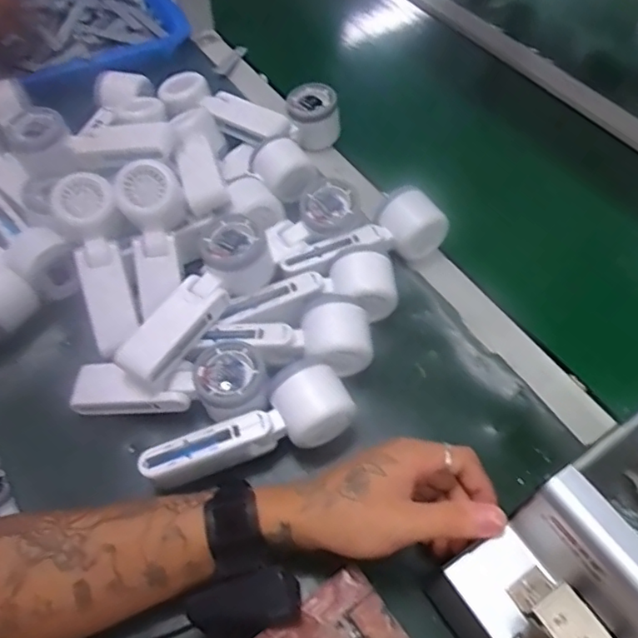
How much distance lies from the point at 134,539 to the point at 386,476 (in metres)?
0.167

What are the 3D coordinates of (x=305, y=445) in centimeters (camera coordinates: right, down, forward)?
(-1.1, 9.9, 45.5)

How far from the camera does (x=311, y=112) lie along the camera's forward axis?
63.2cm

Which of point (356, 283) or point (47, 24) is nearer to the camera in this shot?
point (356, 283)

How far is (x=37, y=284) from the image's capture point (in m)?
0.530

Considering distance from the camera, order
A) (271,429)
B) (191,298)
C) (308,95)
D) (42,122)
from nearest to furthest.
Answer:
(271,429) → (191,298) → (42,122) → (308,95)

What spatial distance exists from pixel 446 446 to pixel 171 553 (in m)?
0.196

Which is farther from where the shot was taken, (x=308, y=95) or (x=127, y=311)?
(x=308, y=95)

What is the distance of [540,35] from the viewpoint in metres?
1.059

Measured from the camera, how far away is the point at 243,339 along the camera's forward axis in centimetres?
48.1

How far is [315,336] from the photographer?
0.482 meters

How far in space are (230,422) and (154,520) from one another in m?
0.093

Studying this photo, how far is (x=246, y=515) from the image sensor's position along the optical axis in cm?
37.9

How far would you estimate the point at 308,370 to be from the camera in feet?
1.492

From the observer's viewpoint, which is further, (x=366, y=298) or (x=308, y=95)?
(x=308, y=95)

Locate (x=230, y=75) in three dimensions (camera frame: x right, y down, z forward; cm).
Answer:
(-11.3, -31.0, 73.6)

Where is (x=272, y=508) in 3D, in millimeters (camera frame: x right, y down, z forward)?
(-30, 125, 381)

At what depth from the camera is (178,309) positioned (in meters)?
0.484

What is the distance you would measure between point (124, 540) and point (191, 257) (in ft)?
0.904

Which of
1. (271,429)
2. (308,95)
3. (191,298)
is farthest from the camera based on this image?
(308,95)

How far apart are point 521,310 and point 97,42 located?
979 millimetres

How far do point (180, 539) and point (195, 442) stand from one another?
0.267 ft

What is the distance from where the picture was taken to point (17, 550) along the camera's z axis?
361mm
